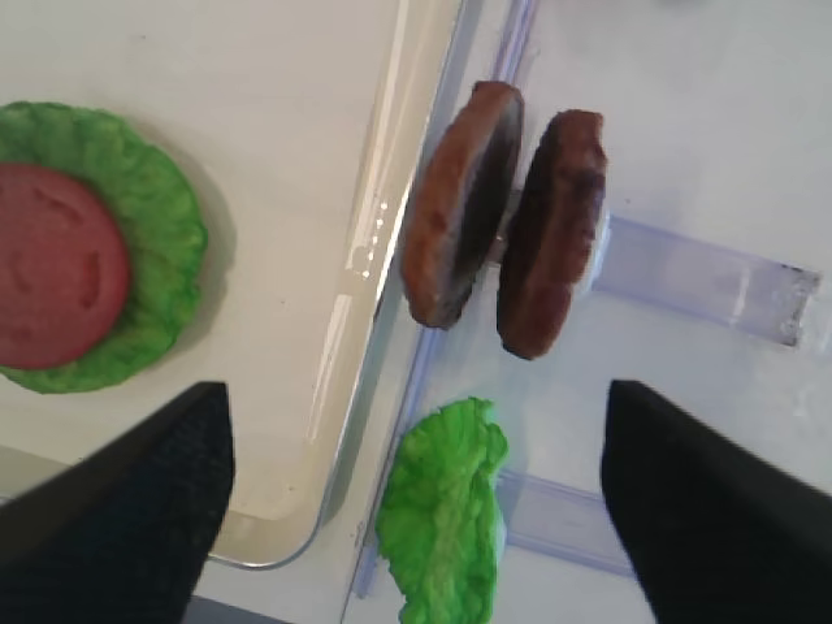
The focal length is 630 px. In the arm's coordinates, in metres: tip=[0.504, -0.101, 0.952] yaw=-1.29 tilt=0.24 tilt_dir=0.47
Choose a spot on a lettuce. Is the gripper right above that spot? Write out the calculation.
Lettuce: pixel (440, 520)
Where the gripper would land: (428, 325)
Offset right in the picture ≈ 0.005 m
Offset up in the picture ≈ -0.094 m
Picture right, in the arm's axes = (cos(yaw), sin(yaw)) = (cos(-1.29), sin(-1.29)) = (0.277, -0.961)
Picture up, in the arm's axes = (-sin(yaw), cos(yaw)) = (0.961, 0.277)
Move = offset right × picture right + offset up × picture up = 0.005 × (0.277, -0.961) + (-0.094) × (0.961, 0.277) = (-0.089, -0.031) m
Target = tip + move = (0.504, -0.101) + (-0.089, -0.031) = (0.415, -0.132) m
Length of the move = √((-0.089)² + (-0.031)²) = 0.094 m
Lined up (within 0.02 m)? 0.094 ≥ 0.02, so no
